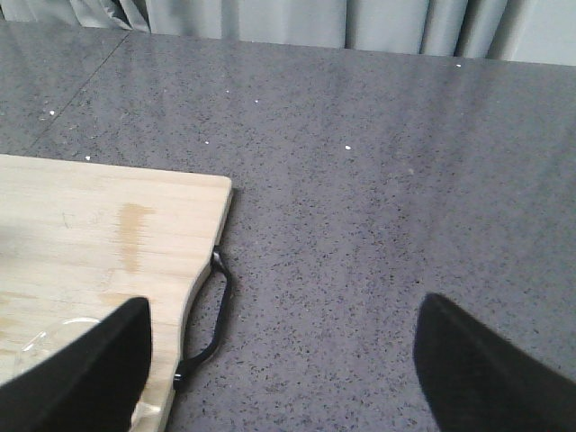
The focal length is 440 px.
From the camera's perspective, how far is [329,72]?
0.60 m

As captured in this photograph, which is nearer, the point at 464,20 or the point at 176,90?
the point at 176,90

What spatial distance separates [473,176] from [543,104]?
0.20 metres

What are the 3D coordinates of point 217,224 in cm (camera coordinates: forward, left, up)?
(36.4, 6.2, -1.5)

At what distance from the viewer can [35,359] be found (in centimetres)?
27.3

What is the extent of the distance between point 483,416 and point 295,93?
510 millimetres

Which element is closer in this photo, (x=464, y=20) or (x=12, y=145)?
(x=12, y=145)

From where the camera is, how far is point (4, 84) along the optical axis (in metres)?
0.54

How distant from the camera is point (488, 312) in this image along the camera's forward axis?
335mm

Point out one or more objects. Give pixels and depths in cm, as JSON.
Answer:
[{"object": "black handle", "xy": [223, 311], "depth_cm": 31.5}]

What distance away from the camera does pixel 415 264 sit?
367 millimetres

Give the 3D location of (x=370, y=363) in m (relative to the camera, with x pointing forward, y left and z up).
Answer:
(0.302, -0.054, -0.107)

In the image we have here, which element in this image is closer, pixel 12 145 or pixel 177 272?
pixel 177 272

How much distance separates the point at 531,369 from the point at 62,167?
41.9 centimetres

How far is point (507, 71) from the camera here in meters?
0.62

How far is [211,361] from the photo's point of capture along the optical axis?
296 millimetres

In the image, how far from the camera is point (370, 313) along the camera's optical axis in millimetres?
330

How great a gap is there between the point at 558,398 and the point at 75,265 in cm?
32.9
